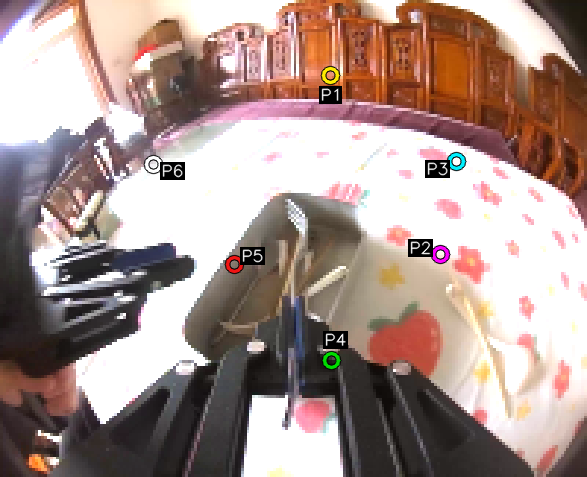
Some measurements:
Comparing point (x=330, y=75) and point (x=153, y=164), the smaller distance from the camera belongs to point (x=153, y=164).
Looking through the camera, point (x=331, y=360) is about 7.2 centimetres away.
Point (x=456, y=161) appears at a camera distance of 35.1 centimetres.
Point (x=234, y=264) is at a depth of 23.7 centimetres.
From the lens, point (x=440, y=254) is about 23.9 centimetres away.
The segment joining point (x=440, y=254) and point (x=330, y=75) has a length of 116.5 centimetres.
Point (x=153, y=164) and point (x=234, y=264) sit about 64.7 centimetres from each other.
